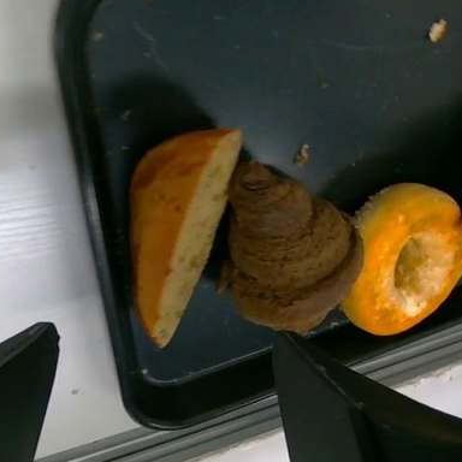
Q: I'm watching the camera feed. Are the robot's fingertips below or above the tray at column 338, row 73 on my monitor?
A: Below
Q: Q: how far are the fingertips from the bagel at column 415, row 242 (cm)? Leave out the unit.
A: 18.9
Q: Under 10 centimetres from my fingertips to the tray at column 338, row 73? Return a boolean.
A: False
